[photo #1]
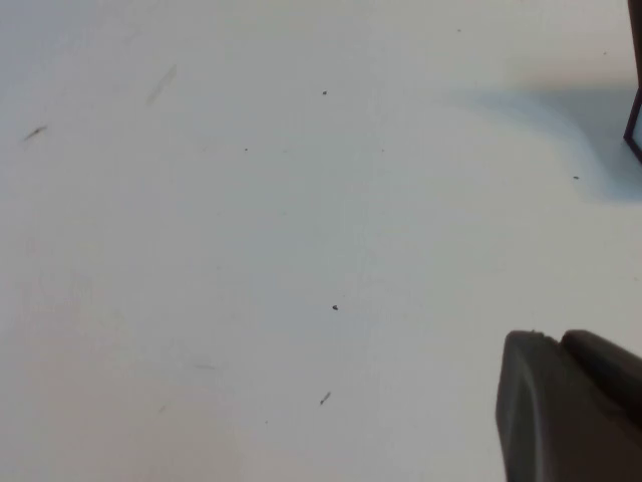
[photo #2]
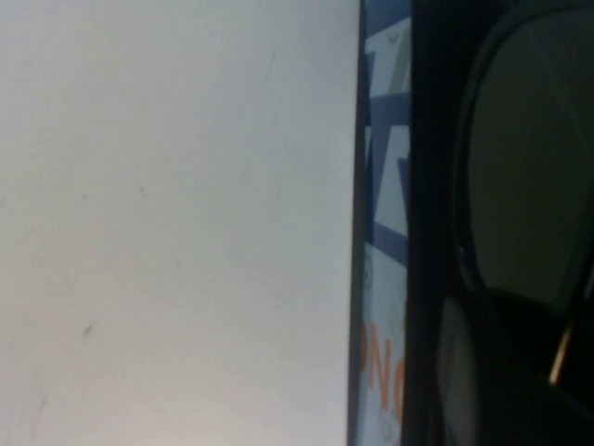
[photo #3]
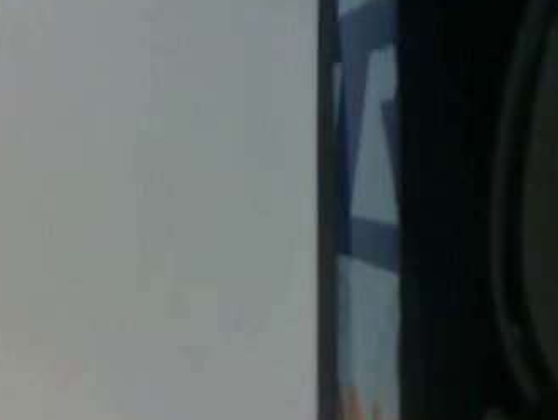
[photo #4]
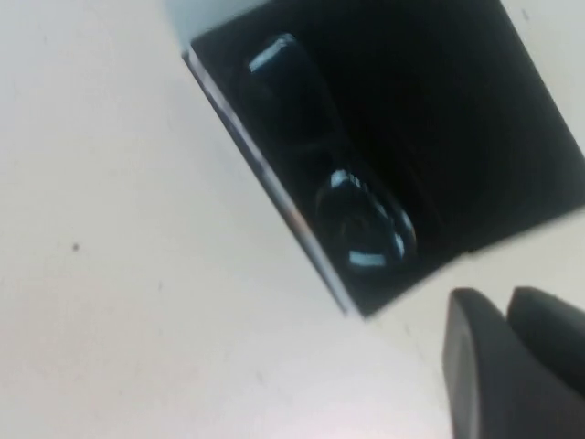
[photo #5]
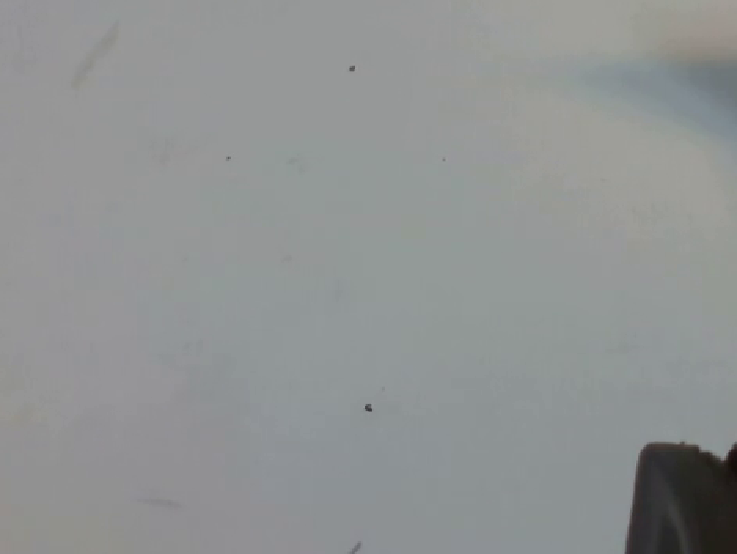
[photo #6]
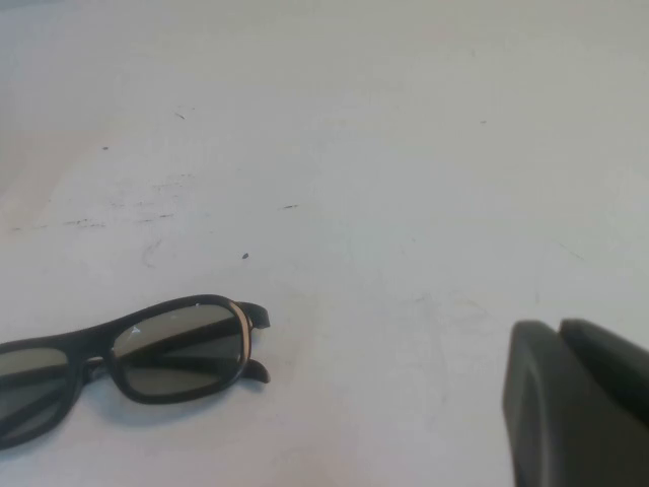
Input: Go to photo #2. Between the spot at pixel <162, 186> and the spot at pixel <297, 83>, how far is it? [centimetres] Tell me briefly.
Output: 5.1 centimetres
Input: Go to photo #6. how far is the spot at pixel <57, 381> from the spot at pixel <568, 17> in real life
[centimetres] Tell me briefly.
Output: roughly 52.2 centimetres
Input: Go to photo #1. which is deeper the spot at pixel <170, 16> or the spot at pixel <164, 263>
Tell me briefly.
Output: My answer is the spot at pixel <170, 16>.
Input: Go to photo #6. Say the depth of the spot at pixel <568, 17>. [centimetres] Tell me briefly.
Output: About 56.6 centimetres.
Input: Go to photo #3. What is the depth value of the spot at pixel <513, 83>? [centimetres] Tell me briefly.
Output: It's roughly 15.2 centimetres from the lens.
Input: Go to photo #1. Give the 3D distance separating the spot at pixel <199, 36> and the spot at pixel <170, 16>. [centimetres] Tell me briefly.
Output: About 5.1 centimetres apart.
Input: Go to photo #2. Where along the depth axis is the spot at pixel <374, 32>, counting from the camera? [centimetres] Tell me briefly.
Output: The spot at pixel <374, 32> sits about 16.1 centimetres away.
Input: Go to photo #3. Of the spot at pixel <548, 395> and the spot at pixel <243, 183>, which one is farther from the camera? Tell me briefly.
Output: The spot at pixel <243, 183> is farther.
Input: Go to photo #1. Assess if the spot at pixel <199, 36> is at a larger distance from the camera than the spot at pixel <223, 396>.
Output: Yes
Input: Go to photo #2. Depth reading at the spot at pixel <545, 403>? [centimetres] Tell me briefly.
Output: Looks like 7.2 centimetres.
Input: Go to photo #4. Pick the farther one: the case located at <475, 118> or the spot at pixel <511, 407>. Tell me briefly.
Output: It's the case located at <475, 118>.
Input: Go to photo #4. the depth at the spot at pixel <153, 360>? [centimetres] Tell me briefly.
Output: I'd say 30.0 centimetres.
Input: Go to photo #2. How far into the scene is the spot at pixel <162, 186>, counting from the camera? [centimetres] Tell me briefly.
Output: Maybe 16.9 centimetres.
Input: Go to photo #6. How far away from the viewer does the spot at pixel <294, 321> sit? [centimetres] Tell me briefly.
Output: Close to 33.0 centimetres.
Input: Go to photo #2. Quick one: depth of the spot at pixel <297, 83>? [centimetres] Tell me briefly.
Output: Roughly 17.2 centimetres.
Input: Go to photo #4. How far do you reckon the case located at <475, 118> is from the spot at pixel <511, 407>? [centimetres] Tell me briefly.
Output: Around 22.2 centimetres, point to point.
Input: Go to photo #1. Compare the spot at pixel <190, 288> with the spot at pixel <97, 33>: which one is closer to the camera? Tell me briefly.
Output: The spot at pixel <190, 288>, it seems.
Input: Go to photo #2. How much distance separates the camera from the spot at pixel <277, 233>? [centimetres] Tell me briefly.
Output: About 17.7 centimetres.
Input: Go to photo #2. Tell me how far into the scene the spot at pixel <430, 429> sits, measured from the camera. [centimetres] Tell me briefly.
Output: It's roughly 14.4 centimetres from the lens.
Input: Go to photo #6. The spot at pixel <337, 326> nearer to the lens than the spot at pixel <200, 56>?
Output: Yes
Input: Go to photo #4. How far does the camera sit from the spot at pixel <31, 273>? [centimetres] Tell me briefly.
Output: Depth: 29.2 centimetres.
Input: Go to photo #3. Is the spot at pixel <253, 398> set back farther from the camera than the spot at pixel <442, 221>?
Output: Yes
